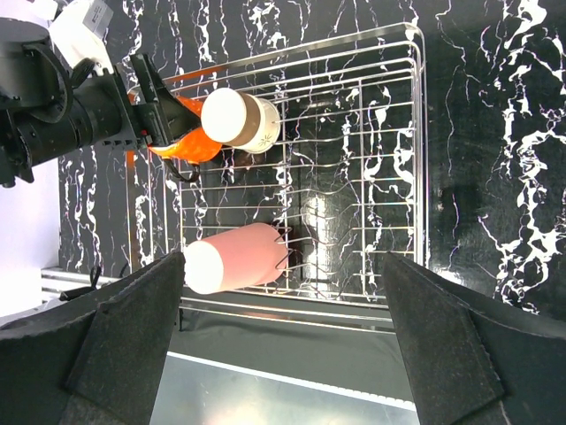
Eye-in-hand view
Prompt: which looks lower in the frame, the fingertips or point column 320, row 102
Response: The fingertips

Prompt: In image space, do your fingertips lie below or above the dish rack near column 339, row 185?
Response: Below

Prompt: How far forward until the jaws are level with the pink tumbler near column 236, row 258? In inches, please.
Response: 5.4 in

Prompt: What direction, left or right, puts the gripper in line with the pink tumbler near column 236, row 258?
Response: Left

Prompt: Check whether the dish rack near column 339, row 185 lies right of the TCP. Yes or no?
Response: Yes

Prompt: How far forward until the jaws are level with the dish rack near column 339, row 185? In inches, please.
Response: 10.2 in

